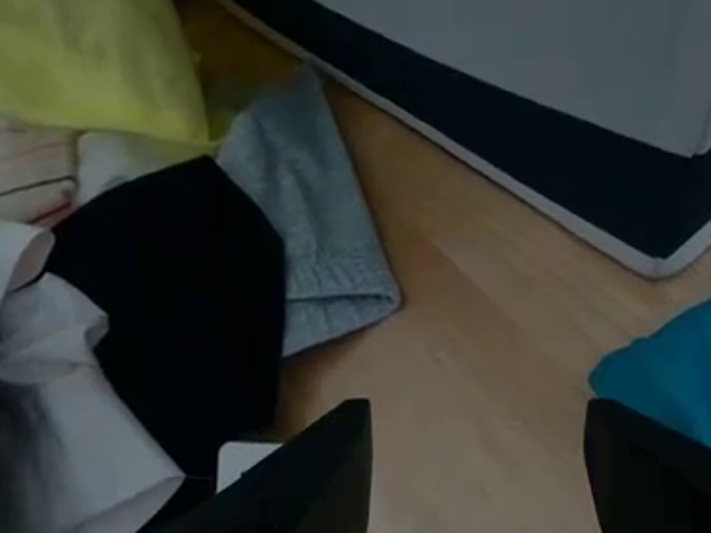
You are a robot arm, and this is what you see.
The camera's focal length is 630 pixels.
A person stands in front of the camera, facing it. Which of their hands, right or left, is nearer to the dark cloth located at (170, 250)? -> Right
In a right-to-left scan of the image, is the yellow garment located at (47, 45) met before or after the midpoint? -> After
